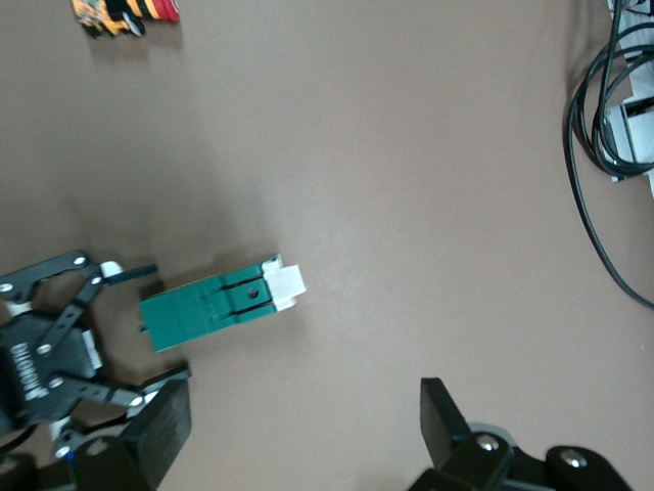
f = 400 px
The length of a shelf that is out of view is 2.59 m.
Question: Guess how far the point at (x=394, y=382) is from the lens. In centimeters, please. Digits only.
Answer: 38.2

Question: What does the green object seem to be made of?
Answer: It seems to be made of plastic.

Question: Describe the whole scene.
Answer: A camera looks down on a plain beige-grey surface, with black mechanical gripper parts at the left and bottom edges. A green and white block-shaped object lies near the left, and a small toy-like orange, black and red item is cut off at the top. Looped black cable and some pale metal-looking parts are at the upper right.

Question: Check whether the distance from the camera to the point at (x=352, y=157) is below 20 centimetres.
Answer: No

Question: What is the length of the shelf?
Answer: 2.59 m

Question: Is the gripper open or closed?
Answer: It looks open.

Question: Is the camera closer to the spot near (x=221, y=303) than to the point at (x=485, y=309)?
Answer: Yes

